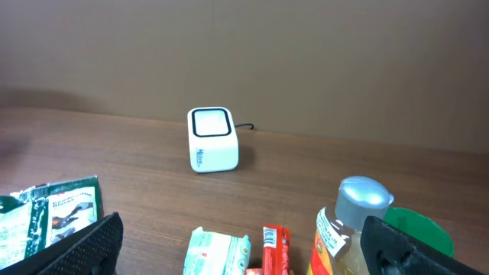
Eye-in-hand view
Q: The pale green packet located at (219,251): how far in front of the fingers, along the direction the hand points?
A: The axial distance from the jaws to the pale green packet located at (219,251) is 12.0 cm.
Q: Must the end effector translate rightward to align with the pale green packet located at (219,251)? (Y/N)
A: N
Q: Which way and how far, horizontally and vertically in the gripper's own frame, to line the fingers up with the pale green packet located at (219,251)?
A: The alignment correction needed for the pale green packet located at (219,251) in the gripper's own frame is 2.5 cm left and 15.3 cm down.
